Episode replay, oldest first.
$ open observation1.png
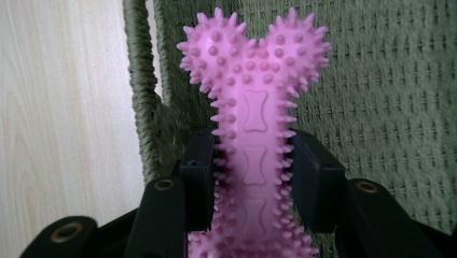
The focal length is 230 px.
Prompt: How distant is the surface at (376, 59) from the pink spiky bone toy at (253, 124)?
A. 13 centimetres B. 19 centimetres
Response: B

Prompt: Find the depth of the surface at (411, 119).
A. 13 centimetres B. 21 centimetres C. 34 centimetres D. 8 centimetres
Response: B

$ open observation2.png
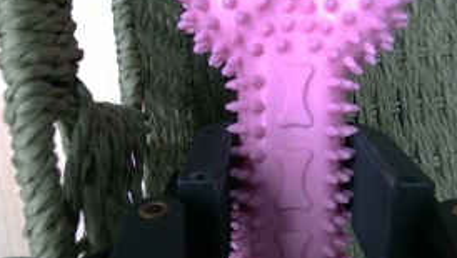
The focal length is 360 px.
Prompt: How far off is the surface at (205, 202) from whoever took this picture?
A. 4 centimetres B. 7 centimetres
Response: B

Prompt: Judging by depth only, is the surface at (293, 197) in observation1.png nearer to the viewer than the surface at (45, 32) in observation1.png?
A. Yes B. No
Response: A

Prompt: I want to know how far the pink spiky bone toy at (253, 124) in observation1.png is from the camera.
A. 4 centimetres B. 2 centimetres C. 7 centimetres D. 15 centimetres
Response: C

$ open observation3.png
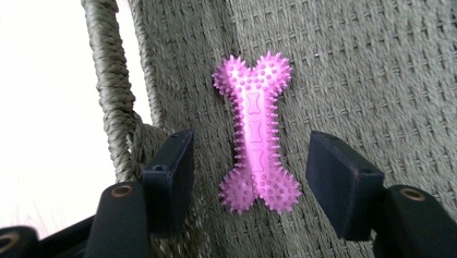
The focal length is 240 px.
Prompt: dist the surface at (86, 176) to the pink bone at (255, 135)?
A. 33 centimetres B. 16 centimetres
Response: B

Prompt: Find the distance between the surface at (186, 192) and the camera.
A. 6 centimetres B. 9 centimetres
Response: B

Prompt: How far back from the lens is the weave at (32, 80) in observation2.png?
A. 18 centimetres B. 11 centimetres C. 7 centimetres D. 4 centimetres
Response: C

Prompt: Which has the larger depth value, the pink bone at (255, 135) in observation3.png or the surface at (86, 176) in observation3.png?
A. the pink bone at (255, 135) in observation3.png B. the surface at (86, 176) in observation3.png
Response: B

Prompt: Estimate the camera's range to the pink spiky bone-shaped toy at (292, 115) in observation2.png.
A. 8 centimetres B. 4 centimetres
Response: A

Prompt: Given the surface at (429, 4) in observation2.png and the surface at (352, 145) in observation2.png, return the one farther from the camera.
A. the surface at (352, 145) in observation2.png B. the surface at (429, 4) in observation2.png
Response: B

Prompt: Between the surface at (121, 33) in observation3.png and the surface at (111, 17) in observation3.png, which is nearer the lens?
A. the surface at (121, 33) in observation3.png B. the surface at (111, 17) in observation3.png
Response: B

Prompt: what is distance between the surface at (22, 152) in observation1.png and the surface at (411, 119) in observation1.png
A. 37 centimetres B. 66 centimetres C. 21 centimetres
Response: A

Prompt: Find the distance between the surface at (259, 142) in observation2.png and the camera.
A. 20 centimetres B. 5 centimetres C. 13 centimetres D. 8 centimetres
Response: D

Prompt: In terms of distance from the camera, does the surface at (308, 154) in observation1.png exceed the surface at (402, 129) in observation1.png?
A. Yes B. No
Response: B

